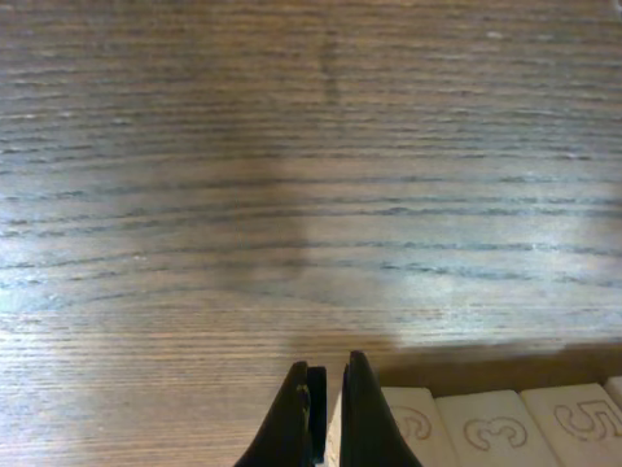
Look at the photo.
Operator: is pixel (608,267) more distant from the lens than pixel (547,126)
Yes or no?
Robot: yes
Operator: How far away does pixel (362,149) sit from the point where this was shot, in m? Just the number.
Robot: 0.092
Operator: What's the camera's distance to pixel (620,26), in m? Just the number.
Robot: 0.082
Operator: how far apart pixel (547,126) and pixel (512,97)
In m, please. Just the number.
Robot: 0.011
